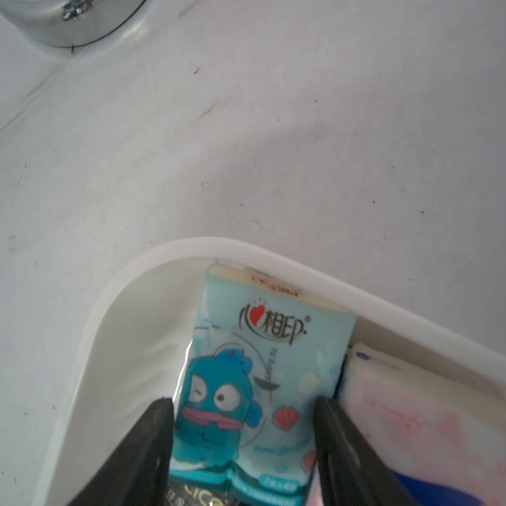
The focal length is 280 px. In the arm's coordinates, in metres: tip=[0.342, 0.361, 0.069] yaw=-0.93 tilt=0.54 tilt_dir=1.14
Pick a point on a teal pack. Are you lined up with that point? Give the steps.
Teal pack: pixel (271, 351)
Spot straight below the gripper: (247, 414)
Gap right in the picture ≈ 0.009 m
Gap up in the picture ≈ 0.022 m
Picture right, in the arm's axes = (cos(yaw), sin(yaw)) = (cos(-0.93), sin(-0.93)) = (0.598, -0.802)
Picture up, in the arm's axes = (-sin(yaw), cos(yaw)) = (0.802, 0.598)
Move = gap right * picture right + gap up * picture up = 0.009 * (0.598, -0.802) + 0.022 * (0.802, 0.598) = (0.023, 0.006) m
New position = tip + move = (0.342, 0.361) + (0.023, 0.006) = (0.365, 0.367) m
Distance to move = sqrt(0.023^2 + 0.006^2) = 0.024 m
Lined up (within 0.02 m)? 0.024 >= 0.02, so no
